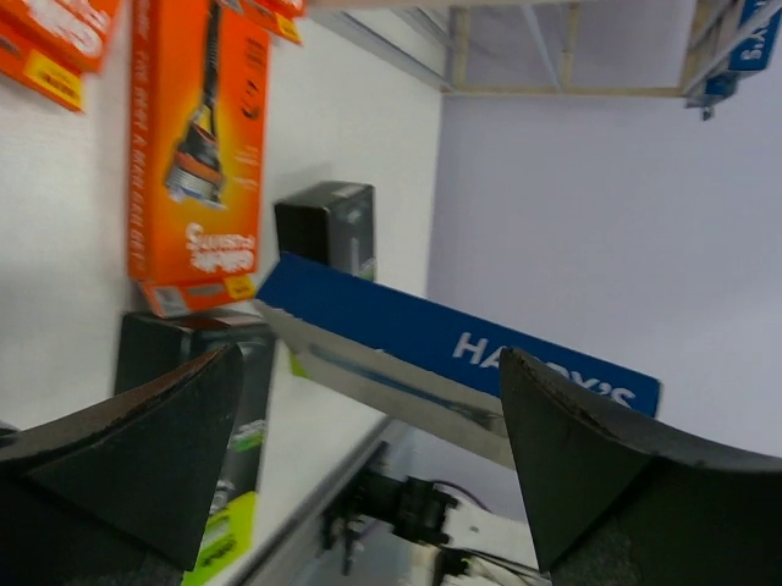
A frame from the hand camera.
Operator: From the tips of the fingers, how far forward along the approach axis is the orange pack at (199,73)?
Robot: About 20.6 cm.
Operator: how far forward must the claw go to be level with the blue-and-white pack at (417,359)
Robot: About 3.4 cm.
Operator: Please report the left/right offset of the blue-and-white pack at (417,359) from the gripper.
Robot: 1.7 cm right.
